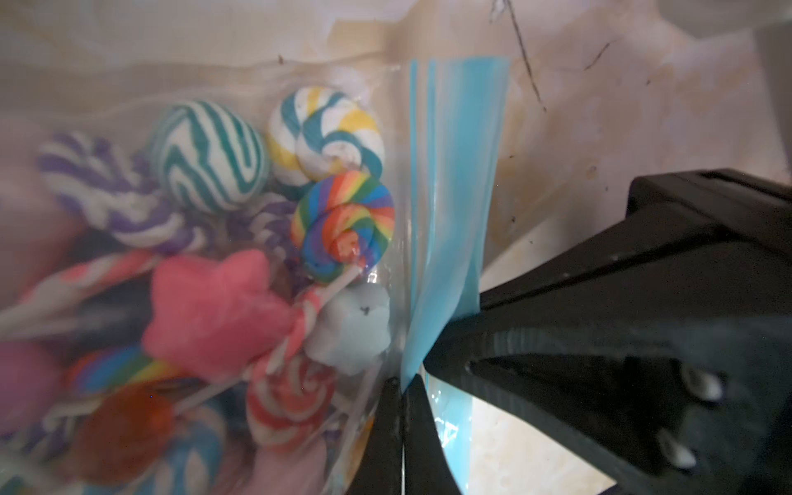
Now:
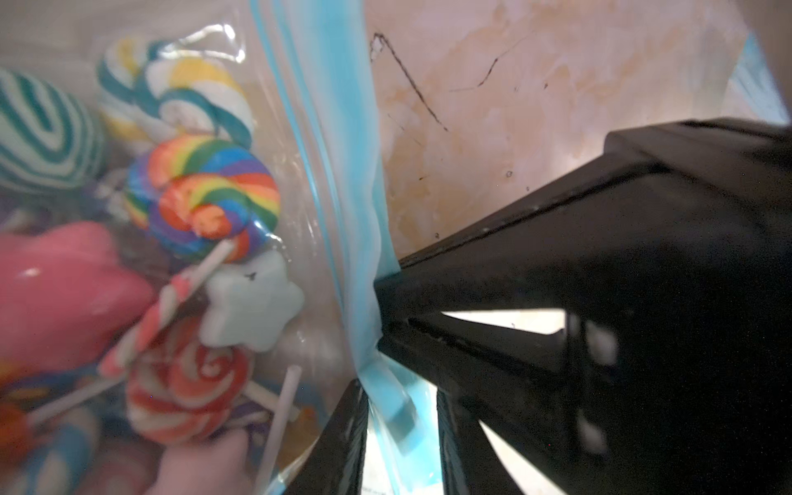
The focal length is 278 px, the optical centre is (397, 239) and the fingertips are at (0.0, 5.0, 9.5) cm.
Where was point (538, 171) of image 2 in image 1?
[620, 172]
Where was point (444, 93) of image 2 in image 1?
[551, 70]
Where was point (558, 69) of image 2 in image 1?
[663, 68]
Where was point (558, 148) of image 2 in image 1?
[645, 151]
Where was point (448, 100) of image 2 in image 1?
[553, 79]
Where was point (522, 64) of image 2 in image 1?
[631, 55]
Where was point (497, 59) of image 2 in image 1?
[609, 44]
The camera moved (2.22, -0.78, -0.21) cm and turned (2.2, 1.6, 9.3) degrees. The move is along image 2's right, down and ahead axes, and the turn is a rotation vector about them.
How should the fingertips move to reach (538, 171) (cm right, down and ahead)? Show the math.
In image 1: (620, 172)
Lens distortion: small
Without the rotation = (620, 172) rotated by (-2.2, -1.6, -9.3) degrees = (593, 151)
Parallax in x = 593 - 538 = 55 px
Pixels from centre = 593 - 397 = 196 px
Depth = (focal length * move right - pixels from centre * move ahead) / parallax = (278 * 2.22 - 196 * (-0.21)) / 55 = (617.16 - (-41.16)) / 55 = 658.32 / 55 = 12.0 cm
Right of the camera = (x - centre x) * depth / focal length = (538 - 397) * 12.0 / 278 = 6.1 cm
Down from the camera = (y - centre y) * depth / focal length = (171 - 239) * 12.0 / 278 = -2.9 cm
From the fingertips = (right, down, depth) - fingertips = (6.1, -2.9, 12.0) - (0.0, 5.0, 9.5) = (6.1, -7.9, 2.5) cm
Between the fingers? no
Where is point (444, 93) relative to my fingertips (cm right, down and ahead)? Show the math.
In image 1: (551, 70)
Lens distortion: small
Without the rotation = (551, 70) rotated by (-2.2, -1.6, -9.3) degrees = (510, 65)
Parallax in x = 510 - 444 = 66 px
Pixels from centre = 510 - 397 = 113 px
Depth = (focal length * move right - pixels from centre * move ahead) / parallax = (278 * 2.22 - 113 * (-0.21)) / 66 = (617.16 - (-23.73)) / 66 = 640.89 / 66 = 9.7 cm
Right of the camera ~ 1.6 cm
Down from the camera ~ -4.8 cm
From the fingertips = (right, down, depth) - fingertips = (1.6, -4.8, 9.7) - (0.0, 5.0, 9.5) = (1.6, -9.8, 0.2) cm
Between the fingers? no
